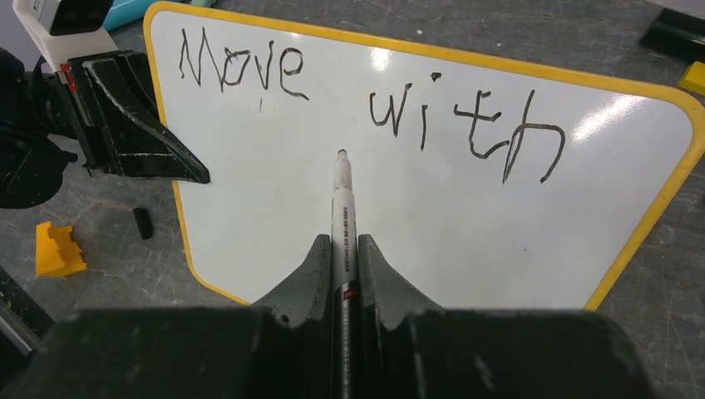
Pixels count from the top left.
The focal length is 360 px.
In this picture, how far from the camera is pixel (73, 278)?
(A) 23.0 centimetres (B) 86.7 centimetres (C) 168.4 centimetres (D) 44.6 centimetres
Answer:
(D) 44.6 centimetres
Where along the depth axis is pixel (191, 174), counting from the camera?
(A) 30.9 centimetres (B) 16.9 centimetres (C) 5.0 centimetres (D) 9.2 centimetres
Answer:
(A) 30.9 centimetres
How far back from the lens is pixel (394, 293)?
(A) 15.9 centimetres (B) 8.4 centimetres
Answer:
(B) 8.4 centimetres
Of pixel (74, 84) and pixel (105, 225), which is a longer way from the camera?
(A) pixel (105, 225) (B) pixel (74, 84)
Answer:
(A) pixel (105, 225)
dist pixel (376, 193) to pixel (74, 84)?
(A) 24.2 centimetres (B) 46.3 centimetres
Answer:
(A) 24.2 centimetres
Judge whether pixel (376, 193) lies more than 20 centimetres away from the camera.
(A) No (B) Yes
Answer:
(B) Yes
